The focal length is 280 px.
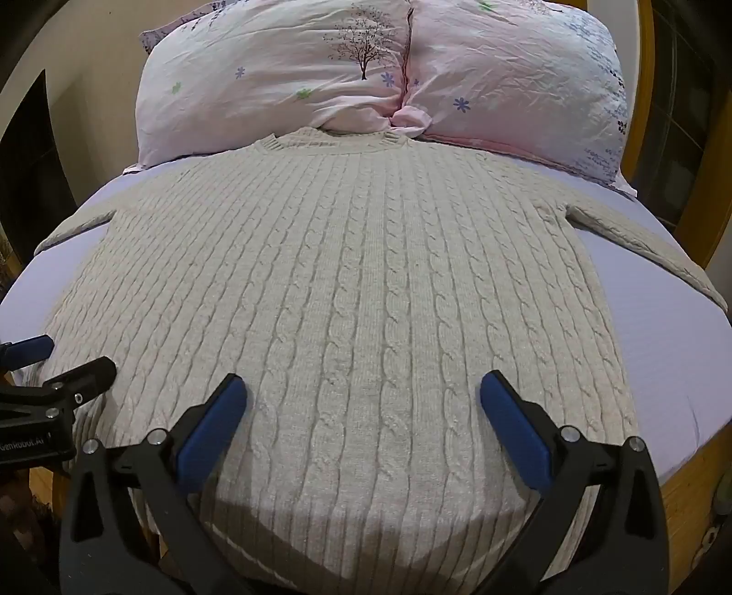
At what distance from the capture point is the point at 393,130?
369mm

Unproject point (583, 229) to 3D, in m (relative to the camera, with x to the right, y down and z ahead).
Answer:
(0.234, -0.081, 0.224)

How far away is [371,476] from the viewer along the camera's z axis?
0.307 ft

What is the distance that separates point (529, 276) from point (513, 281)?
15 mm

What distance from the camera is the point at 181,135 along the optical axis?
13.60 inches

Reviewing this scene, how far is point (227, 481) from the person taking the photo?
0.289 ft

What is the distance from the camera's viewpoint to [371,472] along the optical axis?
9.5 cm

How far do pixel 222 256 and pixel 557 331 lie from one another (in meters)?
0.223

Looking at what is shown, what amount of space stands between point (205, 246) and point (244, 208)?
5.7 cm

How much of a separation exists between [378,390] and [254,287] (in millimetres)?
95

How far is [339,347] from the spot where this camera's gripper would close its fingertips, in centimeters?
2.1

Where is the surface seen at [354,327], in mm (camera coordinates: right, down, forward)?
(-5, 11, 141)

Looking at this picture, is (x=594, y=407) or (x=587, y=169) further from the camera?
(x=587, y=169)

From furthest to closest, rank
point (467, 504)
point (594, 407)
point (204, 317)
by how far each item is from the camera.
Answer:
point (204, 317) > point (594, 407) > point (467, 504)

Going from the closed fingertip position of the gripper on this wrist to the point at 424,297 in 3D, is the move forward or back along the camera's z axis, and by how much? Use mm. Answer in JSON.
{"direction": "forward", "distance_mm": 26}

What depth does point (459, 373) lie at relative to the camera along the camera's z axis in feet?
0.406

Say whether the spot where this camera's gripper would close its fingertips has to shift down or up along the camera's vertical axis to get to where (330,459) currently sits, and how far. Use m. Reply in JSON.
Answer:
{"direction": "down", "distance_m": 0.024}

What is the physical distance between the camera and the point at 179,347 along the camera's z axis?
0.423 ft

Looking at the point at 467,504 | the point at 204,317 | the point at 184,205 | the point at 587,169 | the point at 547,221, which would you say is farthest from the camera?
the point at 587,169

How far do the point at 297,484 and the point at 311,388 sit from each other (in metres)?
0.043

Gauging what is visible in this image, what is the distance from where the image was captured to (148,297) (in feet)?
0.502

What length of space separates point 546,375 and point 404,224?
5.76 inches

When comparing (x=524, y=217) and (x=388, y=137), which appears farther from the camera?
(x=388, y=137)

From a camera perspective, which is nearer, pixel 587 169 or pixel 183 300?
pixel 183 300

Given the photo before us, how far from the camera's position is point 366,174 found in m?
0.270

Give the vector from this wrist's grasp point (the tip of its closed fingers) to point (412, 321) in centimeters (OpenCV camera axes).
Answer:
(2.5, -2.8, 1.6)

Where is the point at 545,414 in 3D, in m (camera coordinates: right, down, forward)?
(0.062, 0.037, 0.076)
